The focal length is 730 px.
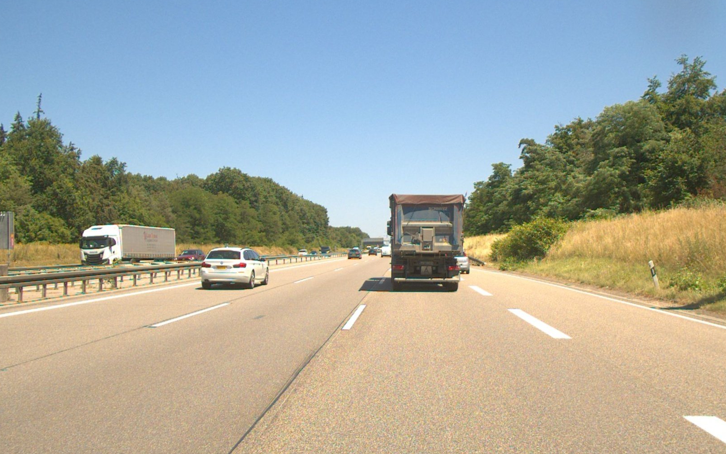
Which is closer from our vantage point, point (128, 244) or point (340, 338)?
point (340, 338)

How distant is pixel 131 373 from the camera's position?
358 inches

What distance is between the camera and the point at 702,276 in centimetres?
2106

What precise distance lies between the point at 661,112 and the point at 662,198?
25070 mm

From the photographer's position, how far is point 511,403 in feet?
23.5

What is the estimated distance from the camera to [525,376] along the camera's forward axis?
8773 millimetres

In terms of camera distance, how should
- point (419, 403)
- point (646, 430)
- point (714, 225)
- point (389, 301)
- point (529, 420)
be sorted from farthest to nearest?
point (714, 225), point (389, 301), point (419, 403), point (529, 420), point (646, 430)

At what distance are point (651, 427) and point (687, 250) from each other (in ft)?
69.4

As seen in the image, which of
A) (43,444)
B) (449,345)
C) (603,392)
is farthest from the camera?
(449,345)

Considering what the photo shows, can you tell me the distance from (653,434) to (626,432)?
0.70 feet

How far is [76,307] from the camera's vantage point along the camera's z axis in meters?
19.1

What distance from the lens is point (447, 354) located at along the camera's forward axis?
10643 millimetres

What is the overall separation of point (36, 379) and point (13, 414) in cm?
186

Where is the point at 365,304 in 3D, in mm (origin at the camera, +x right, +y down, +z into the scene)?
(55, 2030, 20089)

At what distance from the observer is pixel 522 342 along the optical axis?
470 inches

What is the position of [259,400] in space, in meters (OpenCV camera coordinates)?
(-1.07, 1.71, 7.54)

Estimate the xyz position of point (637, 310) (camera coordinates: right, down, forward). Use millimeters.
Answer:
(7018, 2018, 18361)

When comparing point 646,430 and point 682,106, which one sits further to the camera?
point 682,106

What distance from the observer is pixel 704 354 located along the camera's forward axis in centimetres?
1064

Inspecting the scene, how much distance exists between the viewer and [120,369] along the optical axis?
9431 mm

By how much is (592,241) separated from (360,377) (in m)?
32.8

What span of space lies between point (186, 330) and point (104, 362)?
3.89m

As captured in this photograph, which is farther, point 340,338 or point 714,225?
point 714,225
